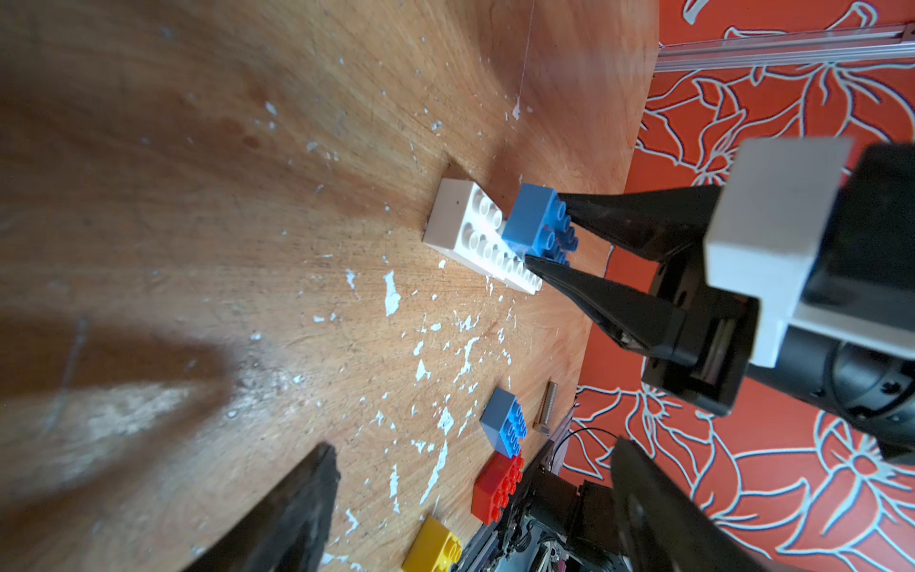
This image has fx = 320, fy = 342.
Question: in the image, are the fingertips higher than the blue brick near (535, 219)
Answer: No.

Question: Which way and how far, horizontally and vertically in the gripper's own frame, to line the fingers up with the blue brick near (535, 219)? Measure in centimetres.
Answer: 3.9 centimetres right, then 3.6 centimetres up.

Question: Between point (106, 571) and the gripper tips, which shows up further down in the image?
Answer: Point (106, 571).

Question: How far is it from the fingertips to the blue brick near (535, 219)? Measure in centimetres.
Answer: 11.6 centimetres.

